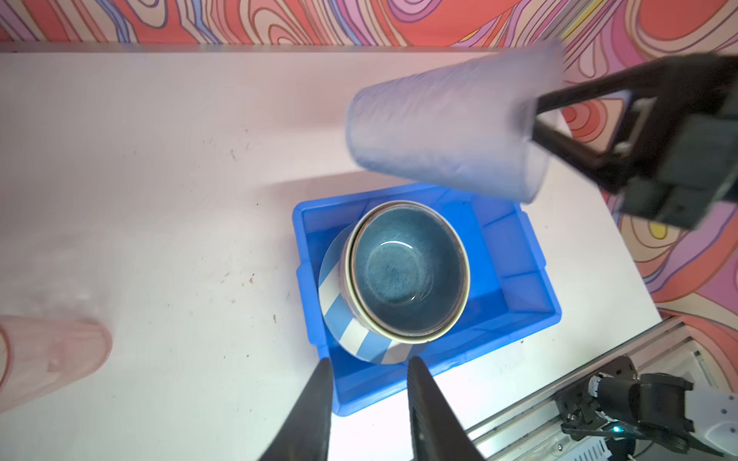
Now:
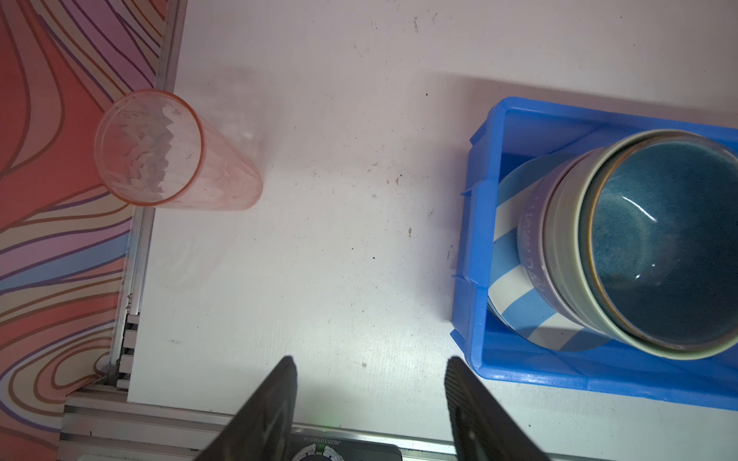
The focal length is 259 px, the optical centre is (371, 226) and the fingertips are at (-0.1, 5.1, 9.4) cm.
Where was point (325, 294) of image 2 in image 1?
[208, 414]
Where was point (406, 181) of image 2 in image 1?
[259, 277]
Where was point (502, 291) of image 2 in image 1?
[352, 337]
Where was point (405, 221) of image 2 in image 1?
[267, 311]
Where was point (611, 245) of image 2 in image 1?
[398, 274]
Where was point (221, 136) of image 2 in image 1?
[35, 323]
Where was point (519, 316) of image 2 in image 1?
[369, 350]
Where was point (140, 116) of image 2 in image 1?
out of view
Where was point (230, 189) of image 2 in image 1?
[67, 363]
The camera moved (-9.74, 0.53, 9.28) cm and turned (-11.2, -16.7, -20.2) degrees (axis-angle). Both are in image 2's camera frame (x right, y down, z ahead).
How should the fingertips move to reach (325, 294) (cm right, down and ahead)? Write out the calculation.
Match in image 1: (208, 414)
Lens distortion: small
Without the rotation = (208, 414) rotated by (11.2, 16.7, 20.2) degrees = (274, 287)
Disparity in x = 274 - 325 = -51 px
Pixels from centre = 274 - 371 = -97 px
Depth = (focal length * move right - pixels from centre * move ahead) / disparity = (259 * (-9.74) - (-97) * 9.28) / (-51) = (-2522.66 - (-900.16)) / (-51) = -1622.5 / (-51) = 31.8 cm
Right of the camera: about -5.7 cm
Down from the camera: about 7.9 cm
Offset = (right, down, depth) - fingertips = (-5.7, 7.9, 31.8) - (-0.1, 5.1, 9.4) = (-5.6, 2.8, 22.4) cm
Between the fingers? no
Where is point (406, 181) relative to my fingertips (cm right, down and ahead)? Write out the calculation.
Match in image 1: (259, 277)
Lens distortion: small
Without the rotation = (259, 277) rotated by (11.2, 16.7, 20.2) degrees = (339, 199)
Disparity in x = 339 - 406 = -67 px
Pixels from centre = 339 - 371 = -32 px
Depth = (focal length * move right - pixels from centre * move ahead) / disparity = (259 * (-9.74) - (-32) * 9.28) / (-67) = (-2522.66 - (-296.96)) / (-67) = -2225.7 / (-67) = 33.2 cm
Right of the camera: about 4.4 cm
Down from the camera: about -5.4 cm
Offset = (right, down, depth) - fingertips = (4.4, -5.4, 33.2) - (-0.1, 5.1, 9.4) = (4.5, -10.5, 23.8) cm
Between the fingers? no
